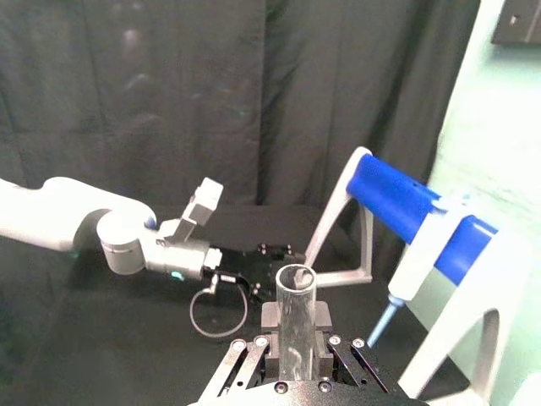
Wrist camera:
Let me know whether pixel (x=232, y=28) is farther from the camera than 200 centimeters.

nope

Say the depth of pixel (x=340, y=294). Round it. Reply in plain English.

It's 65 centimeters away.

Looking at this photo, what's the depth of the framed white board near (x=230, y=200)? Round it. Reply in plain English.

I don't see the framed white board anywhere in the frame.

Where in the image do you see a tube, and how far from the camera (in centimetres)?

(x=296, y=325), 16 centimeters

